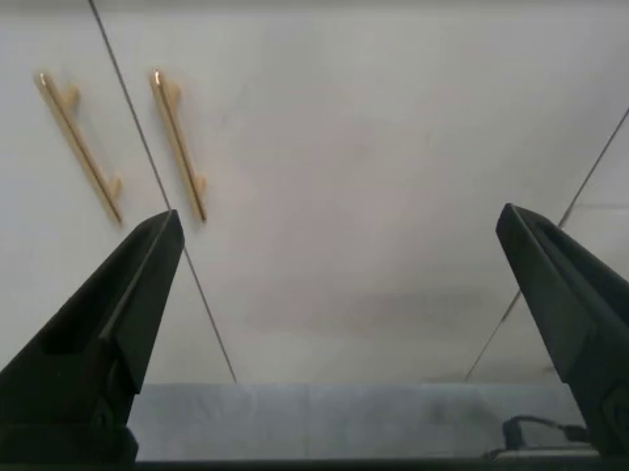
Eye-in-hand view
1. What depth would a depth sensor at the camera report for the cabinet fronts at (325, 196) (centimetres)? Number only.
41.0
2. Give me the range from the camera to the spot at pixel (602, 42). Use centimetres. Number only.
29.6
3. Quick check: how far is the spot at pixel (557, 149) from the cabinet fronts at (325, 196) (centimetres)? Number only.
21.0
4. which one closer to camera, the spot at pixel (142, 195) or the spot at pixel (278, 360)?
spot at pixel (142, 195)
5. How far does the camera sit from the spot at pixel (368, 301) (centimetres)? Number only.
55.9
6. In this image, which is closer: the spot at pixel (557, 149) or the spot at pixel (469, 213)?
spot at pixel (557, 149)
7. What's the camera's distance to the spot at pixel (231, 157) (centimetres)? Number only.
37.1
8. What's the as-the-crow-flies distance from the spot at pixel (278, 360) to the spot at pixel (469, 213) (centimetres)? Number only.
41.6
